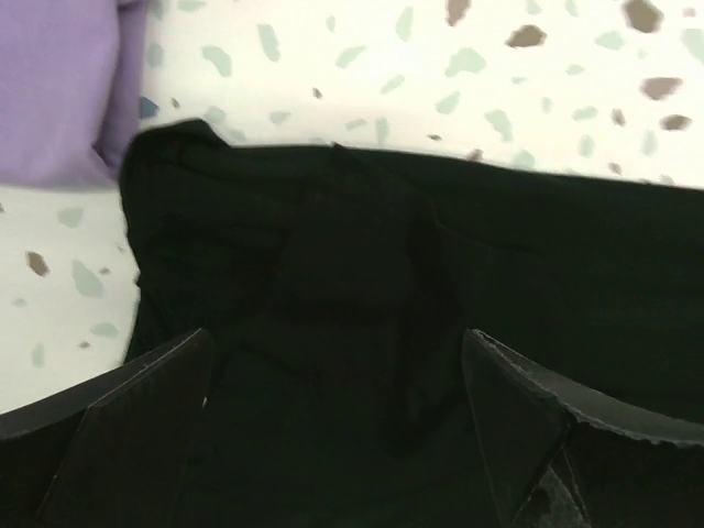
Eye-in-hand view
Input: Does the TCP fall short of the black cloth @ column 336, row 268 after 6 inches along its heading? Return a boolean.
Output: False
